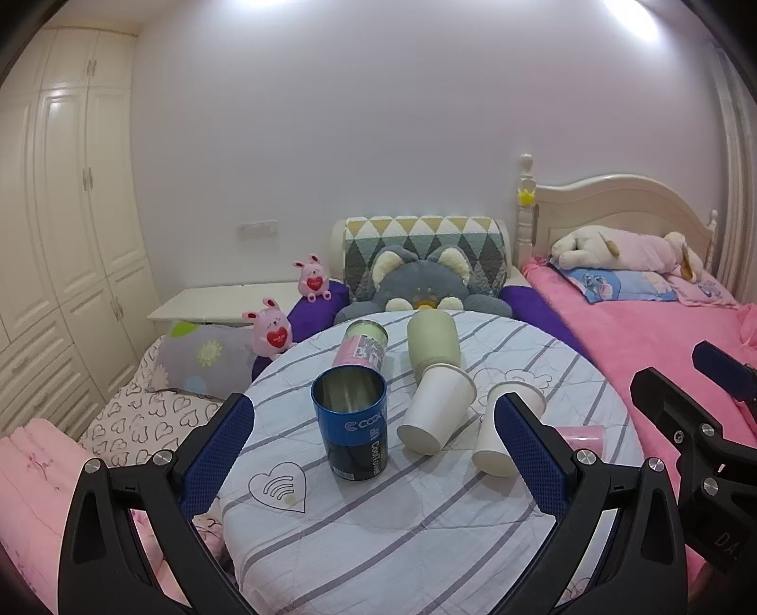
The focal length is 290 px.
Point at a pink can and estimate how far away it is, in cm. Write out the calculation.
Location: (366, 340)
Edge pixels: (342, 340), (385, 354)
Size in pixels = sqrt((385 - 342)^2 + (354 - 340)^2) = 45 px
Physical size ≈ 6.1 cm
Distance from the camera = focal length * physical size / size in pixels = 290 * 6.1 / 45 = 39.3 cm
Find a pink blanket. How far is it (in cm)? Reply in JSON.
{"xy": [613, 344], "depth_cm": 62.6}
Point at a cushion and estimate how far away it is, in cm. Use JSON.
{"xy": [600, 285], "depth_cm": 86.3}
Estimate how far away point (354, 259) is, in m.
1.153
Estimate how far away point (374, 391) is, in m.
0.260
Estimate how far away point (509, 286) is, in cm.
102.6
